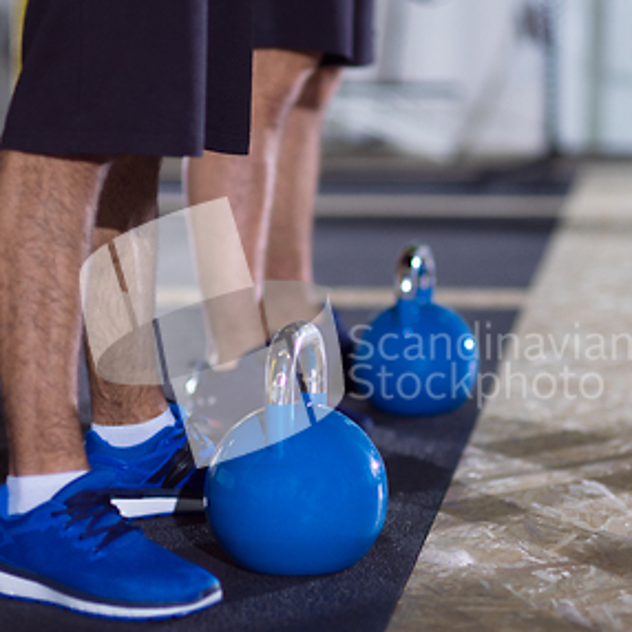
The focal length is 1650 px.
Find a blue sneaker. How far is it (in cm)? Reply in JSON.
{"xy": [89, 560], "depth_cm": 179.6}
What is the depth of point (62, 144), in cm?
180.3
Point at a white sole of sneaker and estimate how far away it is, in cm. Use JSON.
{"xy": [76, 602], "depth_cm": 179.0}
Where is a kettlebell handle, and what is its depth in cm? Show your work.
Location: (297, 363)
Endpoints: (283, 403), (308, 323)
Apparent size = sqrt((308 - 283)^2 + (403 - 323)^2) = 84 px
True size ≈ 9.4 cm
Depth = focal length * true size / apparent size = 1650 * 9.4 / 84 = 184.6 cm
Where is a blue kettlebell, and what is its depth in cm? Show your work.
Location: (297, 471)
Endpoints: (297, 323), (297, 575)
Apparent size = 575 - 323 = 252 px
True size ≈ 28.3 cm
Depth = focal length * true size / apparent size = 1650 * 28.3 / 252 = 185.3 cm
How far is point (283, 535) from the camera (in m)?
1.85
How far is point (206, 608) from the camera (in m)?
1.80
